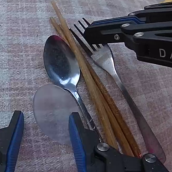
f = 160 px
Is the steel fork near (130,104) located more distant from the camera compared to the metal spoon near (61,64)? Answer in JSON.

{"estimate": true}

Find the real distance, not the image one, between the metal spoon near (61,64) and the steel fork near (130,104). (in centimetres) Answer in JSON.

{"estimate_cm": 8.3}

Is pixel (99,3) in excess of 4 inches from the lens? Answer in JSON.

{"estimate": true}

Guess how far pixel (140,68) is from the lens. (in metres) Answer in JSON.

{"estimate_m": 0.198}

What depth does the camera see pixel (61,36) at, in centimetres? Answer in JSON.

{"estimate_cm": 16.6}

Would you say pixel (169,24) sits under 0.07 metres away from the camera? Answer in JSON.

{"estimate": false}

